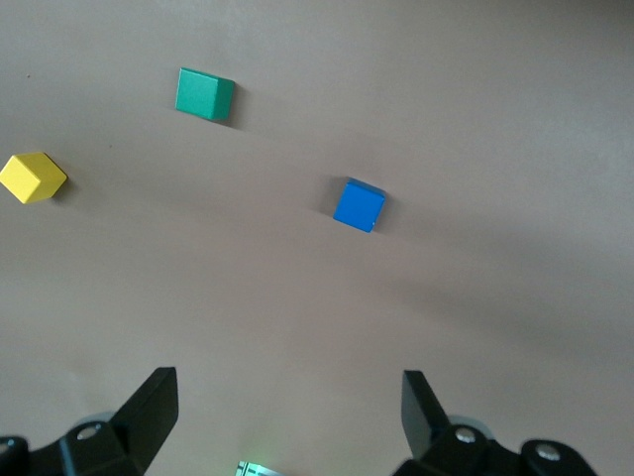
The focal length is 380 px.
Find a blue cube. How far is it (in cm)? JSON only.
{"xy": [357, 207], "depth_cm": 46.8}
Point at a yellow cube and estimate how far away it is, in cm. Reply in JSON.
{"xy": [32, 178], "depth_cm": 51.6}
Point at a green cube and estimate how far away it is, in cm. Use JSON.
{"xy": [205, 94], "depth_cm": 44.7}
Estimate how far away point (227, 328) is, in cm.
60.9
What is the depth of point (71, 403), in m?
0.71
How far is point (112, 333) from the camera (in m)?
0.65
